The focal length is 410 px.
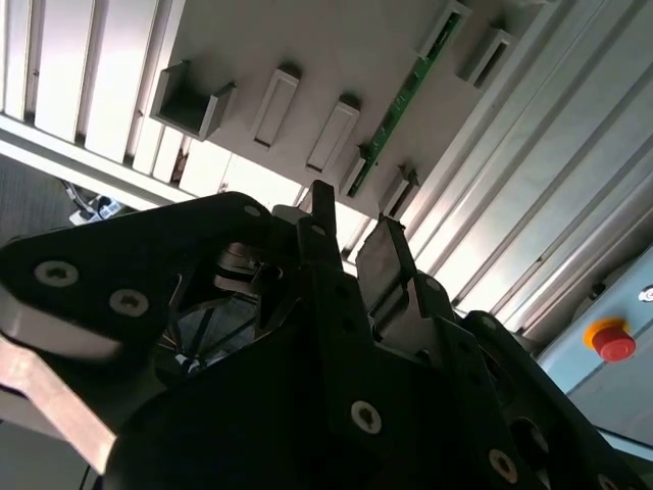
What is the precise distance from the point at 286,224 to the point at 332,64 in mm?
194

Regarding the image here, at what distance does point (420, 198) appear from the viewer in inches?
13.22

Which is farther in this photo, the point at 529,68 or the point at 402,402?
the point at 529,68

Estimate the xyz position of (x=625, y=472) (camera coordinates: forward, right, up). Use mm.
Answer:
(88, 66, -50)

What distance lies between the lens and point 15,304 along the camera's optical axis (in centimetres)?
6.2

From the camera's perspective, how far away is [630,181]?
1.040 feet

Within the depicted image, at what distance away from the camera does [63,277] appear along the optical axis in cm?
6.9

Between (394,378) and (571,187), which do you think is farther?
(571,187)

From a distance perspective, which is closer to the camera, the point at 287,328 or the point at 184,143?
the point at 287,328

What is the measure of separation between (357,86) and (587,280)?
27.4cm

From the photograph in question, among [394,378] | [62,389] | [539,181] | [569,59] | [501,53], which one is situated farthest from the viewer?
[539,181]

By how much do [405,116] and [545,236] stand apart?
0.167 meters

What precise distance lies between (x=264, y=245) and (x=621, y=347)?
34.9 centimetres

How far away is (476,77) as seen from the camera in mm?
257

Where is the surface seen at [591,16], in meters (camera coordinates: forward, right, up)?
(0.260, 0.173, 0.147)

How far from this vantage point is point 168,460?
5.4 cm

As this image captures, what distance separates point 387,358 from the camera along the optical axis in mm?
89

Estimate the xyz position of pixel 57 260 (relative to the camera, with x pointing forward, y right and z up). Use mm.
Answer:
(71, -47, -3)

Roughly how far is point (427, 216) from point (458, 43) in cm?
13.5

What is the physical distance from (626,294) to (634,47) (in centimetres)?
18.8

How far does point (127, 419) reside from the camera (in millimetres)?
63

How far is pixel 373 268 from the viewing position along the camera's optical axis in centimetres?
14.7

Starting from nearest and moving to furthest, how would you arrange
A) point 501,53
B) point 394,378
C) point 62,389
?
point 62,389
point 394,378
point 501,53
